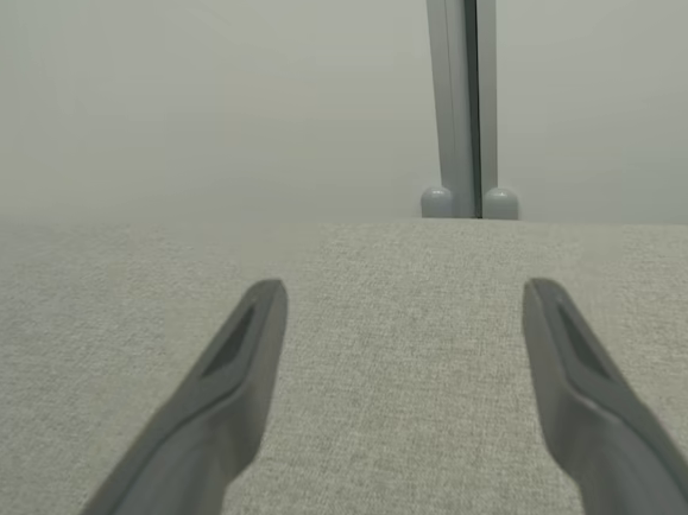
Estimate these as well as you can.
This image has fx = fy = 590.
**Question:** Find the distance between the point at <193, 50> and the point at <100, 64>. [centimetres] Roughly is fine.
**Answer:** 13 cm

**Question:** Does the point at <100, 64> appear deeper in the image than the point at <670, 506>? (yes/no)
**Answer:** yes

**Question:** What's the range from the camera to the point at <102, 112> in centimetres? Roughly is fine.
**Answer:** 76 cm

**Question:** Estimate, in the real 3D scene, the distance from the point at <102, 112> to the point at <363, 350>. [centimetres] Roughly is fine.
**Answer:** 65 cm

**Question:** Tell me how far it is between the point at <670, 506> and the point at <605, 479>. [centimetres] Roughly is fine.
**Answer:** 1 cm

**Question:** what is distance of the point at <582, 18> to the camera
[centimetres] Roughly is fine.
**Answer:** 52 cm

